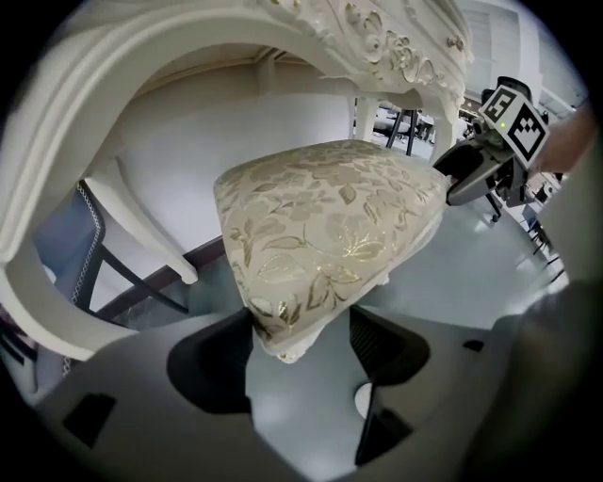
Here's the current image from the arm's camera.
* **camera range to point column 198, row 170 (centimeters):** 41
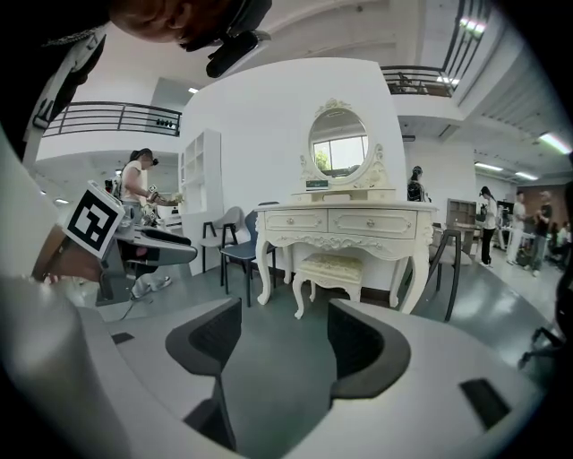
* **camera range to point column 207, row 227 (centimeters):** 142
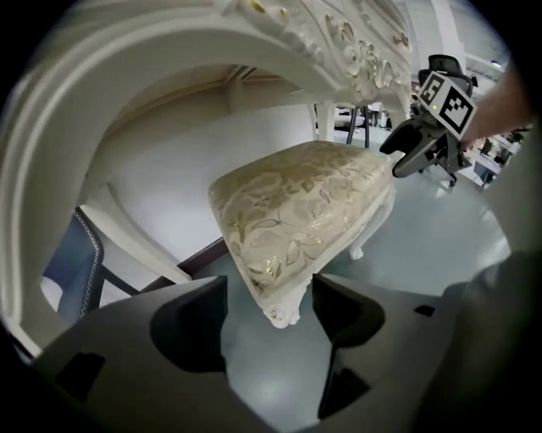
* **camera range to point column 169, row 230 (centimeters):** 45
